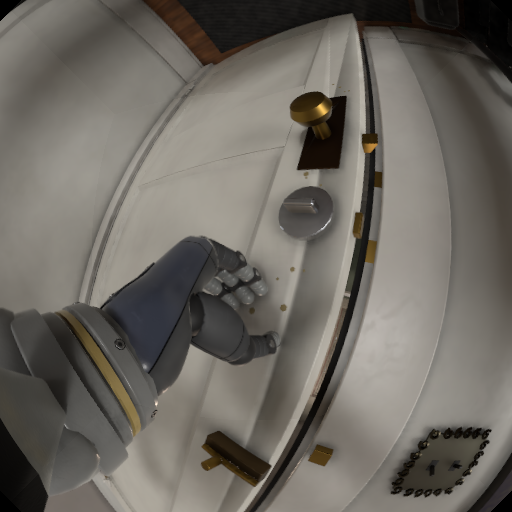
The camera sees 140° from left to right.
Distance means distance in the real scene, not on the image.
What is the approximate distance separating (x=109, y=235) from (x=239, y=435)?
0.757m

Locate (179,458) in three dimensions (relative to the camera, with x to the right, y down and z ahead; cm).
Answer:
(-12.2, 32.4, 20.6)

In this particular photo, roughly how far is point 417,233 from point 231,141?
0.343m

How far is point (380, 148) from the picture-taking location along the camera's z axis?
0.924 ft

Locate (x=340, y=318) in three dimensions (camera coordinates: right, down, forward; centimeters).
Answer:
(92.4, 68.4, 209.3)

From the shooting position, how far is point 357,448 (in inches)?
6.33

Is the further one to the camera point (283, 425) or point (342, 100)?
point (342, 100)

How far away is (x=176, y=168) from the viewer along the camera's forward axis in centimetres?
45.2

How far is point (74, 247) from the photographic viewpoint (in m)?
0.598

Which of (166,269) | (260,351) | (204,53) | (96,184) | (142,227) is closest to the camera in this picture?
(166,269)

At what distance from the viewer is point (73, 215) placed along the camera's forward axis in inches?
22.54

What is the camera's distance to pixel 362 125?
217mm

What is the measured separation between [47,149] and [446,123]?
113.8cm

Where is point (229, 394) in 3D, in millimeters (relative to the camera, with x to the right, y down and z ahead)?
(-29, 152, 194)

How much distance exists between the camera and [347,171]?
20.1 centimetres

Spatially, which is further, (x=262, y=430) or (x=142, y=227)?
(x=142, y=227)

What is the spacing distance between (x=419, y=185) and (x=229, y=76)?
76.8cm

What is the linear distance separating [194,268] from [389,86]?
0.528 metres

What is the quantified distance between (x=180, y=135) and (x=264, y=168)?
1.402 feet

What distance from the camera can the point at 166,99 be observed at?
0.770 metres

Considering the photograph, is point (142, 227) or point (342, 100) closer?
point (342, 100)

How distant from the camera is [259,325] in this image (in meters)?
0.204

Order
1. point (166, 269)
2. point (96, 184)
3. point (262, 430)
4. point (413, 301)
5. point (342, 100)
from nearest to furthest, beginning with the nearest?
1. point (166, 269)
2. point (262, 430)
3. point (413, 301)
4. point (342, 100)
5. point (96, 184)
